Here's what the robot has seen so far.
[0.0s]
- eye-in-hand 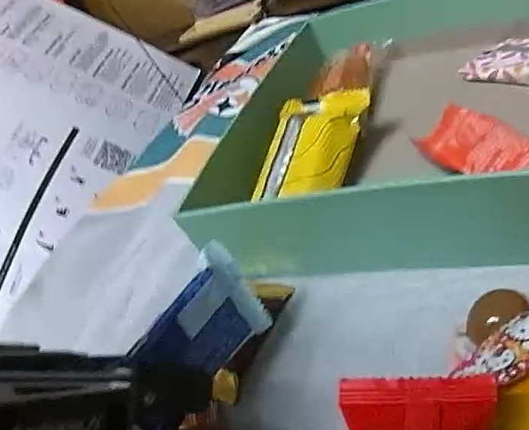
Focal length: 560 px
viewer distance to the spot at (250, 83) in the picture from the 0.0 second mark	55.1 centimetres.
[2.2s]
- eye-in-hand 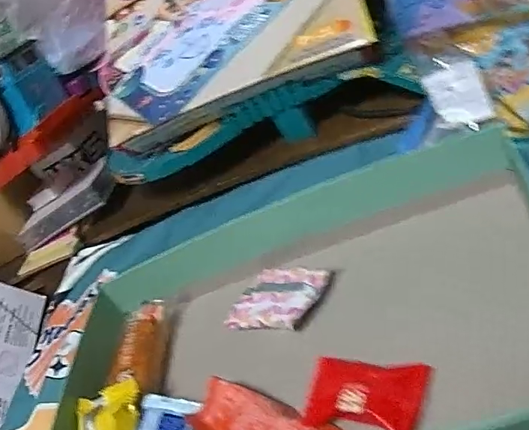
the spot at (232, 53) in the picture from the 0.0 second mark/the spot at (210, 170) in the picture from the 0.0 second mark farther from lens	The spot at (232, 53) in the picture from the 0.0 second mark.
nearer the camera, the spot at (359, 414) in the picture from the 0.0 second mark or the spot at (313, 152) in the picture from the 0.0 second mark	The spot at (359, 414) in the picture from the 0.0 second mark.
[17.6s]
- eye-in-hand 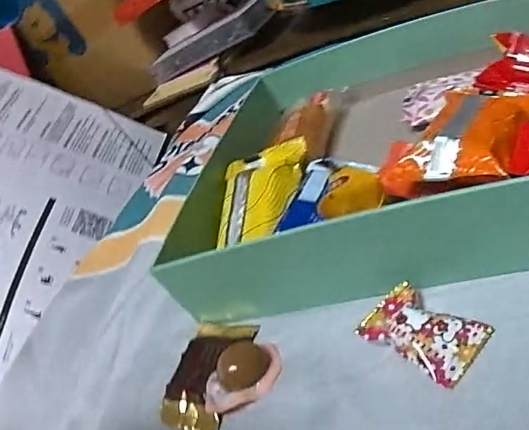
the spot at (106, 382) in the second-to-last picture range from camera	46.5 centimetres.
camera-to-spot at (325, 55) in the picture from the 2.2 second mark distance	53.9 centimetres.
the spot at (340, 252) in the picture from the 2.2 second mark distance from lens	44.4 centimetres.
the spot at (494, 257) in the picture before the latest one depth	35.5 centimetres.
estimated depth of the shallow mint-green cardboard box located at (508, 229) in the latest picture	23.9 centimetres.
